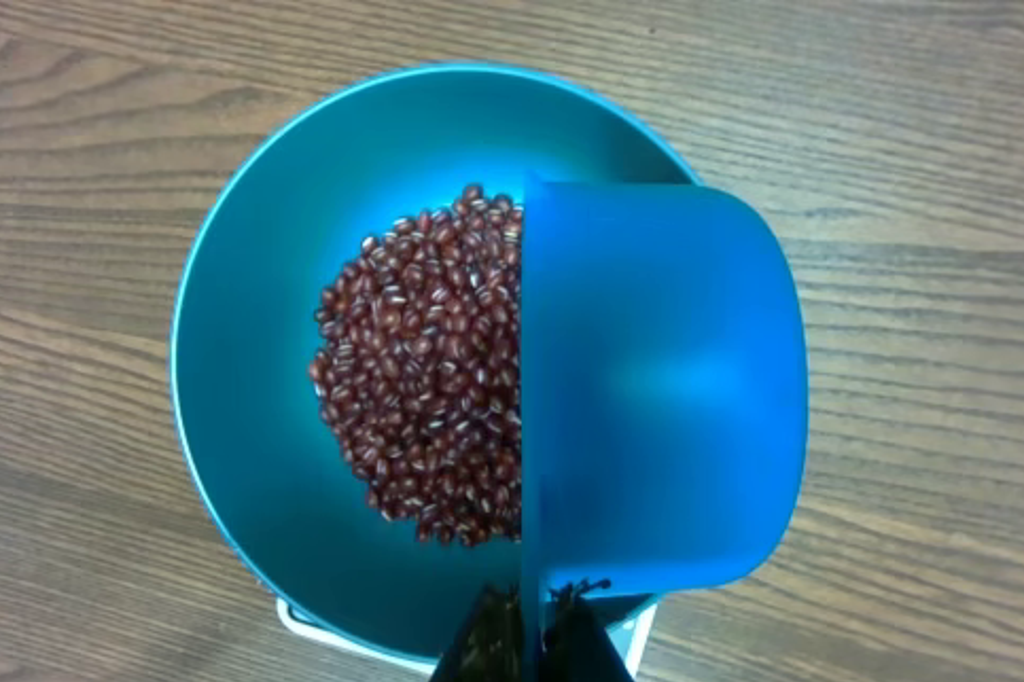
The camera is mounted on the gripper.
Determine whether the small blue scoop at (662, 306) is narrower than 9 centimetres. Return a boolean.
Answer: True
